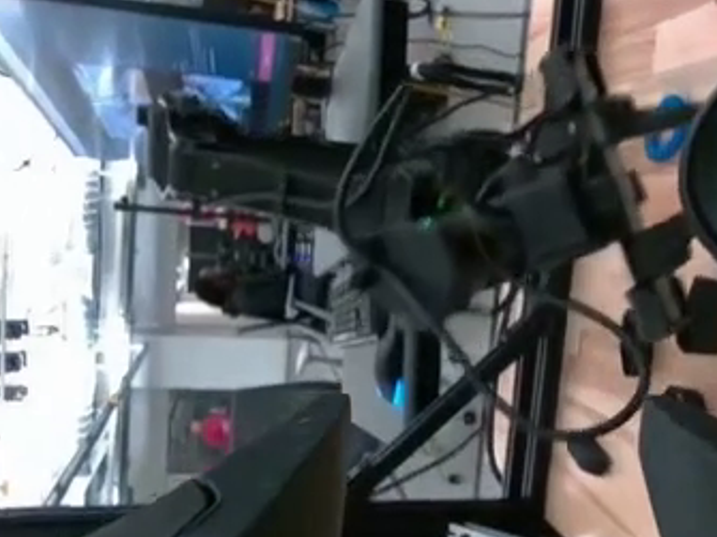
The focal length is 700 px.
### Out of the spot at pixel (x=82, y=473) and the spot at pixel (x=386, y=82), which one is the farther away?
spot at pixel (x=82, y=473)

### Could you estimate how far the spot at pixel (x=153, y=259) is from the camera? (Unit: metres) Just the number.
4.447

### For this image, determine the depth of the spot at pixel (x=630, y=499). (Unit: metres) Just the number.
0.571

### Quick sanity check: the spot at pixel (x=405, y=420) more than 0.5 m out from the camera? True or false?
true

### From where the camera is, is the spot at pixel (x=371, y=366) the more distant one compared to the spot at pixel (x=326, y=493)? True or false?
true

